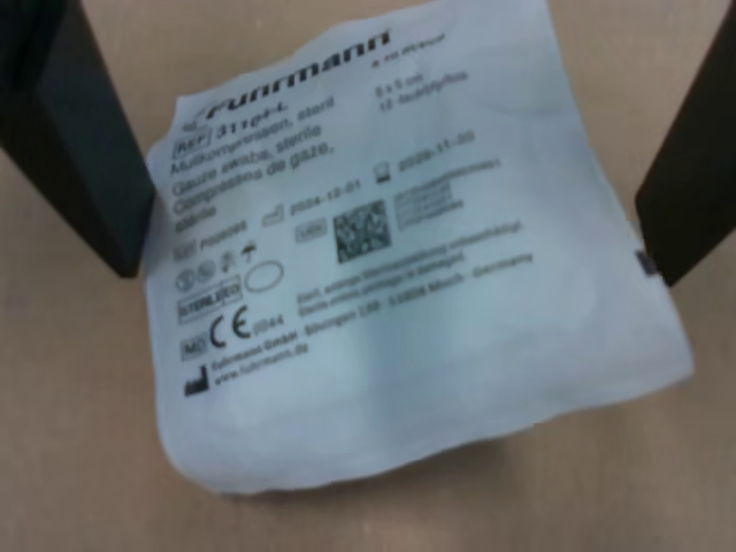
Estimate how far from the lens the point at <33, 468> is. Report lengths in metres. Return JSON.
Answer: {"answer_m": 0.121}
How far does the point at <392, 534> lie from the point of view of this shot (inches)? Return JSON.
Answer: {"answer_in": 4.7}
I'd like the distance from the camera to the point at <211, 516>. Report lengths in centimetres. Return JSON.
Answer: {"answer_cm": 11.9}
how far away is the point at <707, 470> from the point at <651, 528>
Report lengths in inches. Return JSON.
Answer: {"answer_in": 0.6}
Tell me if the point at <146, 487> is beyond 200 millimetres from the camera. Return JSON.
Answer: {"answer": false}
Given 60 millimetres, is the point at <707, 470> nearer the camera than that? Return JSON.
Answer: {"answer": false}
